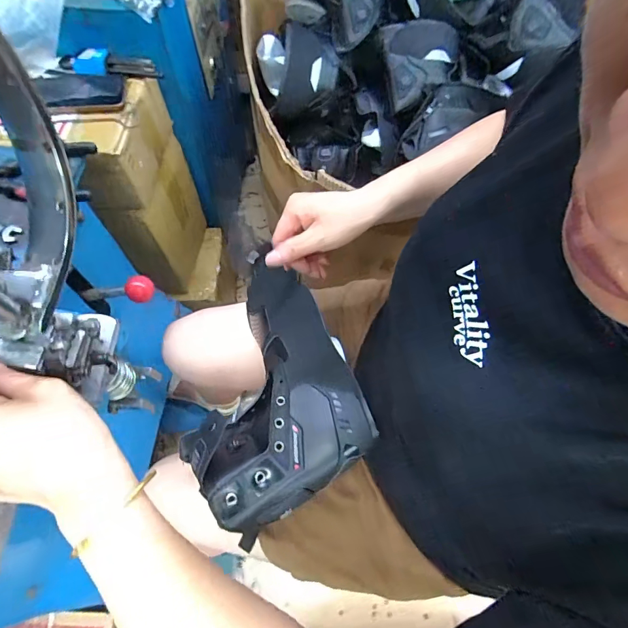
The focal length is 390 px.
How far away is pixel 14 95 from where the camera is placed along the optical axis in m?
0.228

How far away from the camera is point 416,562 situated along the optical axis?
40.2cm

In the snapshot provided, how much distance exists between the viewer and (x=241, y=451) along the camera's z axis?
1.323 feet

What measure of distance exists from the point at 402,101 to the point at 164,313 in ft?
2.060

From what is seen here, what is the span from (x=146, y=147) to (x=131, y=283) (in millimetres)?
275

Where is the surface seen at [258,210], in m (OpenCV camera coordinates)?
(-0.195, -0.362, 1.377)

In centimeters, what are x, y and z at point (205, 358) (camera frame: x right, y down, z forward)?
(-16.0, 6.5, 58.3)

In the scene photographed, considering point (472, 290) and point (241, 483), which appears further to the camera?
point (241, 483)

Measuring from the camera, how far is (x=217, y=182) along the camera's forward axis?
136.5cm

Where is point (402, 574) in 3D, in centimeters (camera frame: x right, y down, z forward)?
(9.2, 26.9, 40.8)

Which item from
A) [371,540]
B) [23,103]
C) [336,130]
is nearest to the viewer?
[23,103]

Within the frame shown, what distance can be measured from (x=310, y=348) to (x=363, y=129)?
26.97 inches

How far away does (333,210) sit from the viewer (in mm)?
384

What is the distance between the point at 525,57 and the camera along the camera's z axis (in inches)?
28.47

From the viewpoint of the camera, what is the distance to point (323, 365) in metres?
0.400

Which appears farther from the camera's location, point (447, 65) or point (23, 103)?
point (447, 65)

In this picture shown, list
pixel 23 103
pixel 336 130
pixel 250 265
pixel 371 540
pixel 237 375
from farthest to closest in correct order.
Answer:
pixel 250 265 → pixel 336 130 → pixel 237 375 → pixel 371 540 → pixel 23 103

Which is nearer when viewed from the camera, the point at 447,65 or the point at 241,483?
the point at 241,483

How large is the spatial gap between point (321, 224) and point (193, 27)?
0.650 m

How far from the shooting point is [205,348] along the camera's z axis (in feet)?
1.914

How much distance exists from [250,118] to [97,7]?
740 millimetres

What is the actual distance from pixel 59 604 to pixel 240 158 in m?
1.289

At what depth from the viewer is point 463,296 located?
255 mm
